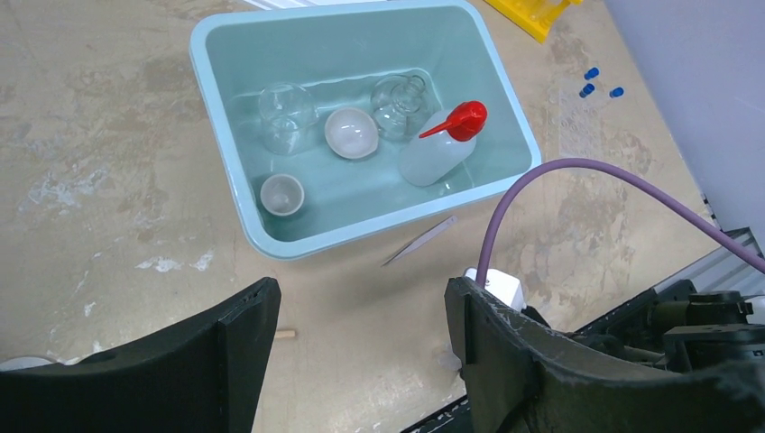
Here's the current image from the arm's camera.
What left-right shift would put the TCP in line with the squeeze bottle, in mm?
63mm to the right
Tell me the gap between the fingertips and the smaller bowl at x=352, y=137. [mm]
350mm
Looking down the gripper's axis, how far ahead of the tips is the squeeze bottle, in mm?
254mm
